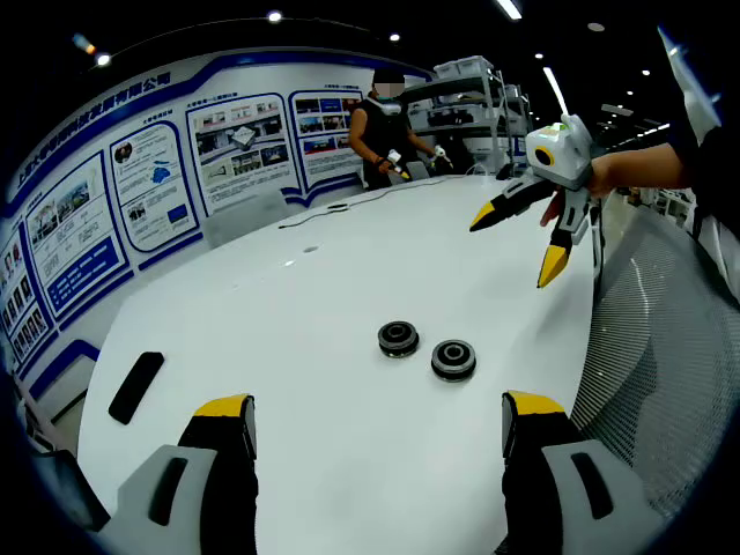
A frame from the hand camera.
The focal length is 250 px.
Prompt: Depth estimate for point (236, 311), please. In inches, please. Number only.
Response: 15.7

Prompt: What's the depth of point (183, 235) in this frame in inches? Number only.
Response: 62.8

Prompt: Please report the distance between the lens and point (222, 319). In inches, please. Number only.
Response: 14.9

